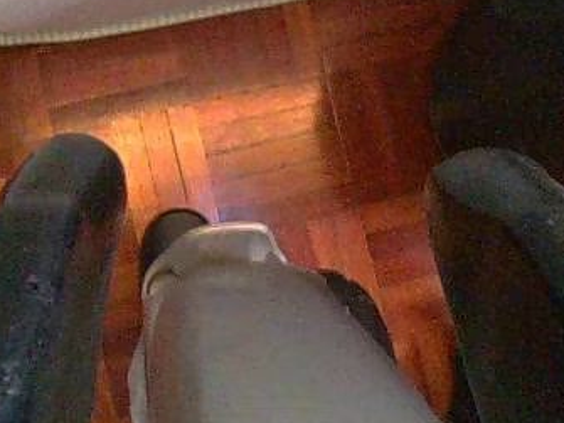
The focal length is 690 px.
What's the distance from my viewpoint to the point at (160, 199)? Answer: Around 58.8 centimeters
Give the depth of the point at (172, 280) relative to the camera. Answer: Around 25.4 centimeters
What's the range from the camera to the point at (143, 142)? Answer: Around 58.2 centimeters
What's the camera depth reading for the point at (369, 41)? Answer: Around 60.9 centimeters
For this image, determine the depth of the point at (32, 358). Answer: Around 6.1 centimeters
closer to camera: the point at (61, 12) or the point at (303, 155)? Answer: The point at (61, 12)
